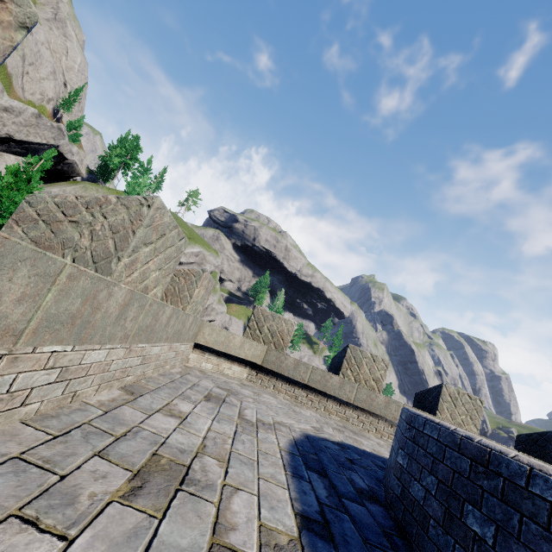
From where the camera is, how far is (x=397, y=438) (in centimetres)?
352

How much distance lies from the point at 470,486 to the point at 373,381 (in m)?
6.43

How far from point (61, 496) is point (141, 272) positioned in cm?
215

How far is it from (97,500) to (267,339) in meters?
6.71

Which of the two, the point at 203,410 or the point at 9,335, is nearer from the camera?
the point at 9,335

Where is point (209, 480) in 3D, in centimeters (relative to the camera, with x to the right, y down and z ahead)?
(-49, 150, 202)

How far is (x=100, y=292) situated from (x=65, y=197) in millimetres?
1458

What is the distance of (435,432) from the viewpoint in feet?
8.14

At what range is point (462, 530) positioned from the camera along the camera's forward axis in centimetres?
187

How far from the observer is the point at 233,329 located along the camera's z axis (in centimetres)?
6400

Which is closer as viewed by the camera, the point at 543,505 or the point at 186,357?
the point at 543,505

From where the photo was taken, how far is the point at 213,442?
276 cm

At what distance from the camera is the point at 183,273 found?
574 centimetres

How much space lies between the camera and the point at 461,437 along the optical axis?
7.14 ft

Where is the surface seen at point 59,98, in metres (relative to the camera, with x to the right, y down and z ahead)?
(-43.40, -35.46, 55.22)

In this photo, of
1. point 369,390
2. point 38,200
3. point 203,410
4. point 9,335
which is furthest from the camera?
point 369,390

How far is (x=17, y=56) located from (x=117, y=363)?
2820 inches

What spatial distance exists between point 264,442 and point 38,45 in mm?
80374

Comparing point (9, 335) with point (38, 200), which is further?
point (38, 200)

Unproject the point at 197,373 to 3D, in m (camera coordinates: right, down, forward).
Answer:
(-1.65, 2.02, 5.75)

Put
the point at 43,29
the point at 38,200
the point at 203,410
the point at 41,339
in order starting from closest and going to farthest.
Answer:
the point at 41,339
the point at 38,200
the point at 203,410
the point at 43,29

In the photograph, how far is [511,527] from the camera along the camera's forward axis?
161 centimetres

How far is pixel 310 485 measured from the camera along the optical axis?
8.82 ft
